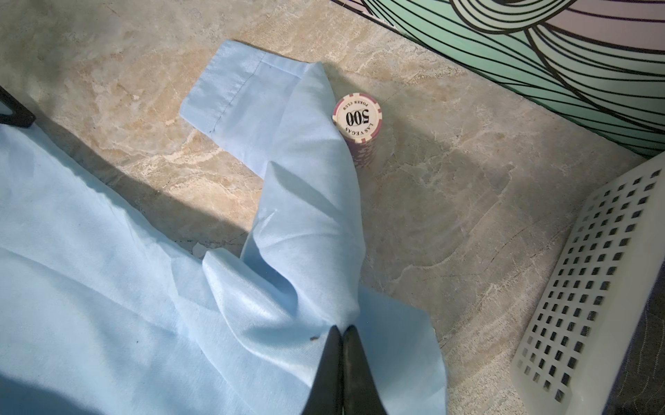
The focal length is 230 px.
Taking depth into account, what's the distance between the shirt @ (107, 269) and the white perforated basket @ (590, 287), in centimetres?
42.5 cm

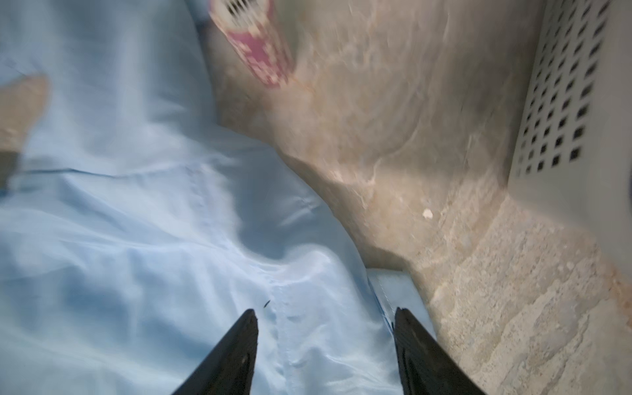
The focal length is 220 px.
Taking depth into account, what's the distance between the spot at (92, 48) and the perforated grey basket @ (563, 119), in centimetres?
27.3 cm

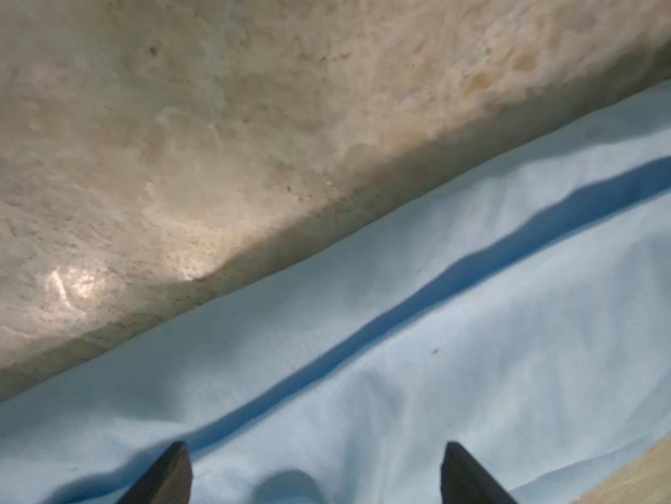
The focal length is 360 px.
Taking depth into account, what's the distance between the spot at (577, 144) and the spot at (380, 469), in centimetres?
13.2 cm

